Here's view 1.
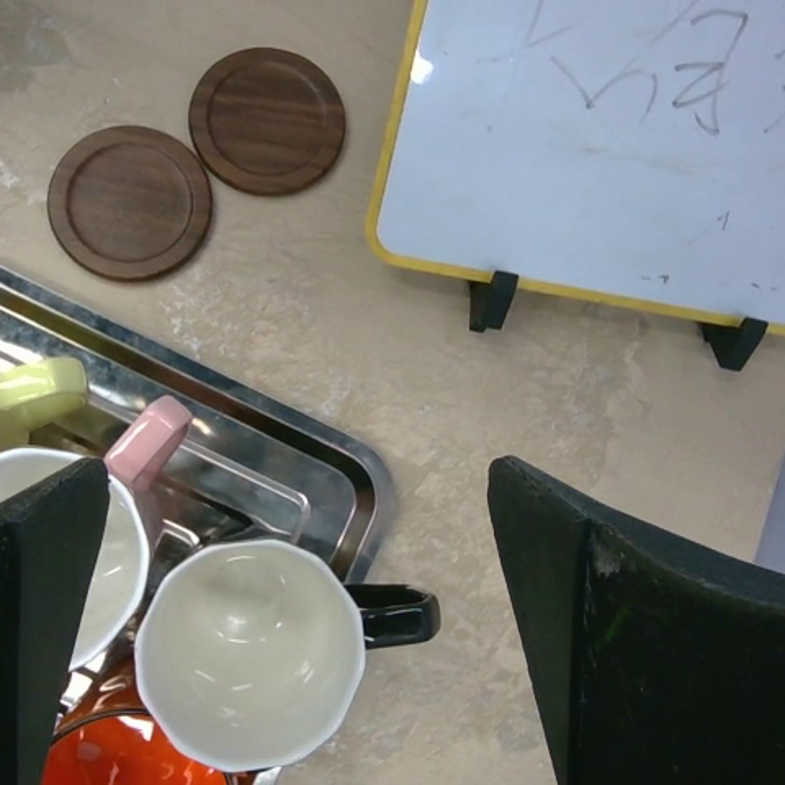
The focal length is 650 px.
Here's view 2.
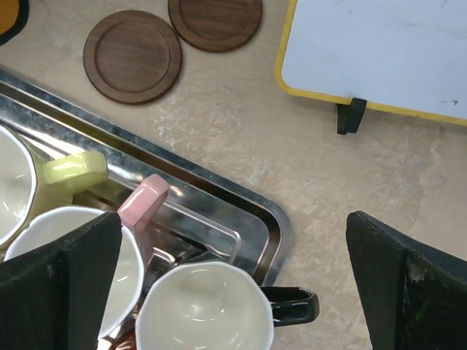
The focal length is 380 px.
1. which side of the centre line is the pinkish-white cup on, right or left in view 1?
left
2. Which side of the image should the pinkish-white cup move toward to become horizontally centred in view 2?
right
